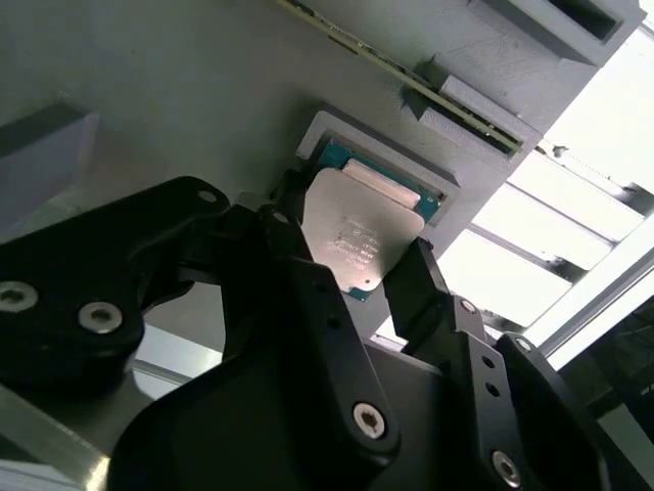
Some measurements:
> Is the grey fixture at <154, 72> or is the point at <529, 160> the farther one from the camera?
the point at <529, 160>
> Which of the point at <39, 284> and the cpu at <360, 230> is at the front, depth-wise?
the point at <39, 284>
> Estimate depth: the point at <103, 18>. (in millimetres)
127 mm
